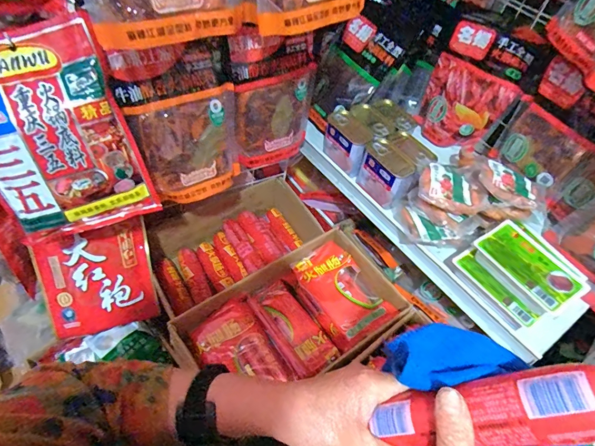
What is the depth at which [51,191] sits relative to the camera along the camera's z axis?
0.45 meters

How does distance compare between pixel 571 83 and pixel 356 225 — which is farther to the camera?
pixel 356 225

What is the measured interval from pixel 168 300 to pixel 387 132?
1.706 feet

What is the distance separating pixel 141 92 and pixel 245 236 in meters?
0.37

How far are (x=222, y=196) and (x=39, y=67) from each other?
1.362 ft

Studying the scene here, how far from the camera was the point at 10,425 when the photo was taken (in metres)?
0.22

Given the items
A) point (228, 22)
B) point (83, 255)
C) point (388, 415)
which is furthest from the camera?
point (83, 255)

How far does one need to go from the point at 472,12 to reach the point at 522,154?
0.27m

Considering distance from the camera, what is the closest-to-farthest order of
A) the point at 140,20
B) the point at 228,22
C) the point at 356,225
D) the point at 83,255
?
the point at 140,20 < the point at 228,22 < the point at 83,255 < the point at 356,225

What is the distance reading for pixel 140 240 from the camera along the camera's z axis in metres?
0.62

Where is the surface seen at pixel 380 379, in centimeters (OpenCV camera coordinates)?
(6.6, 12.4, 29.0)

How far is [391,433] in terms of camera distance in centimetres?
27.0

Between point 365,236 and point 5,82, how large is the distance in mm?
686

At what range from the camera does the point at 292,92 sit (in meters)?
0.63

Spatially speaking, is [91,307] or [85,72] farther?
[91,307]

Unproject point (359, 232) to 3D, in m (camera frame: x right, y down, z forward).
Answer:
(0.143, 0.023, 0.860)

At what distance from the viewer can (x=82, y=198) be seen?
1.524 feet

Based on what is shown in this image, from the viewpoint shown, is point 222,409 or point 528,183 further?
point 528,183

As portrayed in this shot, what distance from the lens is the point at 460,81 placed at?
734 mm

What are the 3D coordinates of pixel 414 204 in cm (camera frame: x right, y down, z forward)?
(19.8, -3.1, 64.1)

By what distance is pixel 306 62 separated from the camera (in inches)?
24.12

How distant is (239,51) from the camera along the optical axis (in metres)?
0.54

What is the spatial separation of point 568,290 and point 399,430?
0.41 metres
